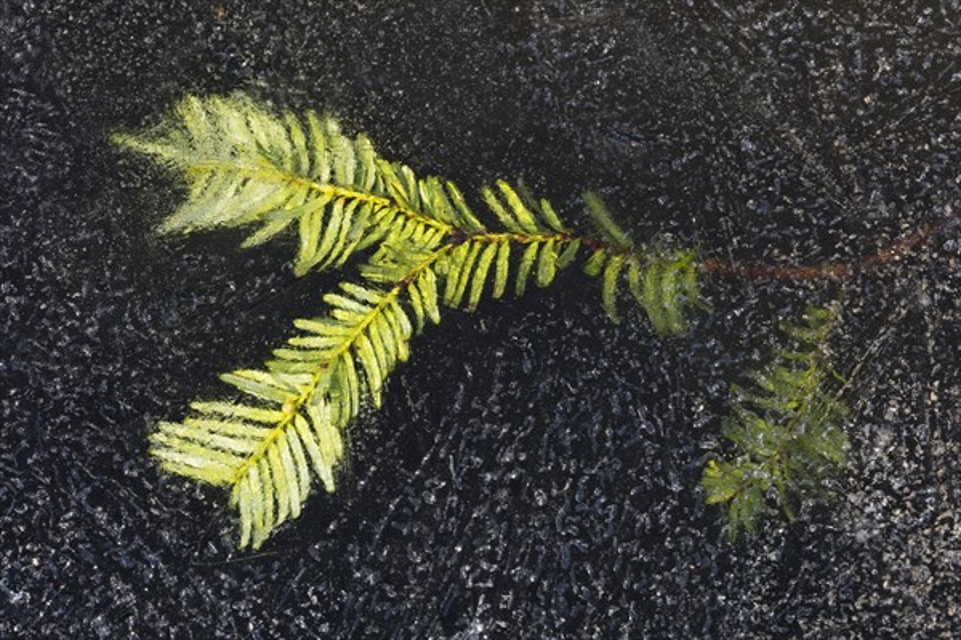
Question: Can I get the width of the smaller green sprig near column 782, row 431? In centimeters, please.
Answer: Approx. 2.6 cm.

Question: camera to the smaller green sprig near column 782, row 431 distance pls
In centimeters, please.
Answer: Approx. 43.4 cm.

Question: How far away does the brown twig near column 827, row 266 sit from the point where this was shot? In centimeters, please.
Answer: Approx. 44.0 cm.

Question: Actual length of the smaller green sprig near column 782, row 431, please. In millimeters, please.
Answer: Approx. 53 mm.

